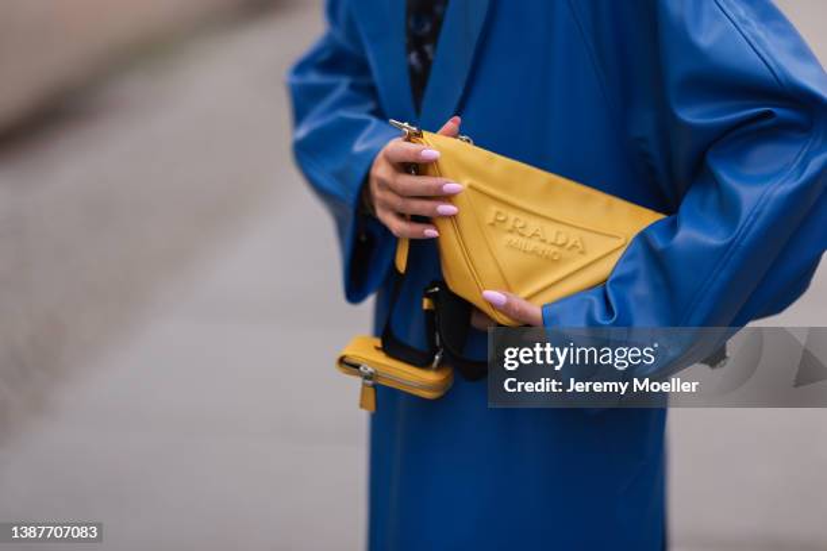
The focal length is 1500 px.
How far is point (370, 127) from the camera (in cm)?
123.5
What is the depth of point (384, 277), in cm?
126.3
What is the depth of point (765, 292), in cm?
107.3
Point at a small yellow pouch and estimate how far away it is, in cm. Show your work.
Location: (389, 372)
Edges: (339, 358), (449, 388)
Size in pixels = √((449 - 339)² + (388 - 358)²) = 114 px
Real size ≈ 9.0 cm
Distance = focal length × real size / size in pixels = 1500 × 9.0 / 114 = 118.4 cm
